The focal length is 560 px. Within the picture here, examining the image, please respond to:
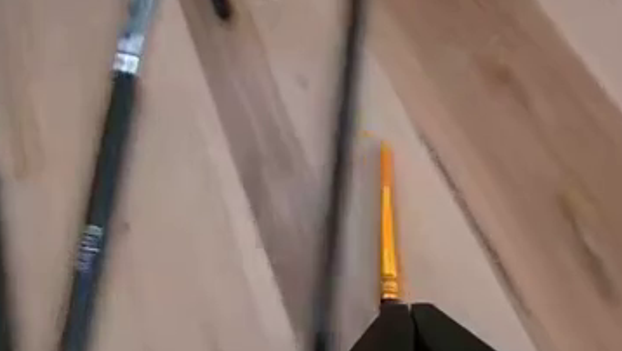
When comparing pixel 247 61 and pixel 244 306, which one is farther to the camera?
pixel 247 61

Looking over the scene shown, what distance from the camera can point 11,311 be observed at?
0.128 m

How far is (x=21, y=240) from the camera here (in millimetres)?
135

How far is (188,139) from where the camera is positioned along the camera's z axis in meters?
0.136

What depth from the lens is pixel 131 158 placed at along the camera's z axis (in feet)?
0.451

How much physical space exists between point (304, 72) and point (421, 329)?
0.073 m

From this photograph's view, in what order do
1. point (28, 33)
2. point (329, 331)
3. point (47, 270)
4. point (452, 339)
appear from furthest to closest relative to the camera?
point (28, 33), point (47, 270), point (329, 331), point (452, 339)

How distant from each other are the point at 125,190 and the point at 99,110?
0.025m

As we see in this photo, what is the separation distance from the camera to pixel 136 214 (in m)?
0.131

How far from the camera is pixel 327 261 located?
0.116m

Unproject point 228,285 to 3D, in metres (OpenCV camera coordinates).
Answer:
(-0.017, 0.023, 0.118)

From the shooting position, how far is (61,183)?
13.9 centimetres

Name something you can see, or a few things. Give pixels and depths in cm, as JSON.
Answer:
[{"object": "brush", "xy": [388, 237], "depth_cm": 11.6}]

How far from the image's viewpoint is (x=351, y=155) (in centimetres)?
12.7

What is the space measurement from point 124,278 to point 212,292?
0.069 ft

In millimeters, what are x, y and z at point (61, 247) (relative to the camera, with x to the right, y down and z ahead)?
(-56, 17, 132)

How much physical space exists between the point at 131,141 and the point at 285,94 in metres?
0.039

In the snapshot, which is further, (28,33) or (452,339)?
(28,33)
